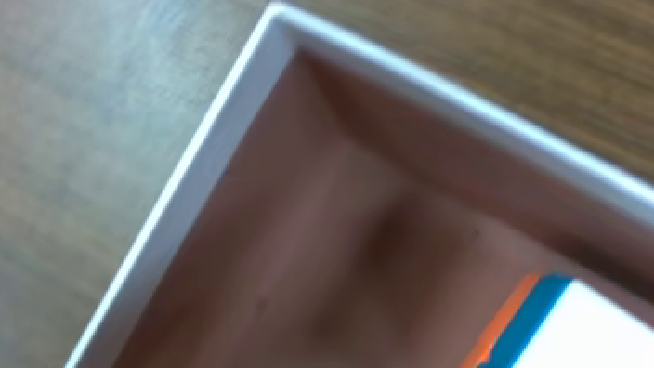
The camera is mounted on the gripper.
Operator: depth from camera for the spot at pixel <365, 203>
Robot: 17.6 cm
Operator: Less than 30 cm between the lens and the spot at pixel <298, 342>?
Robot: yes
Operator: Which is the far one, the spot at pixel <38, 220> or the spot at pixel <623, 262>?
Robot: the spot at pixel <38, 220>
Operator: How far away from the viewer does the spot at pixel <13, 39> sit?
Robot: 20.1 cm
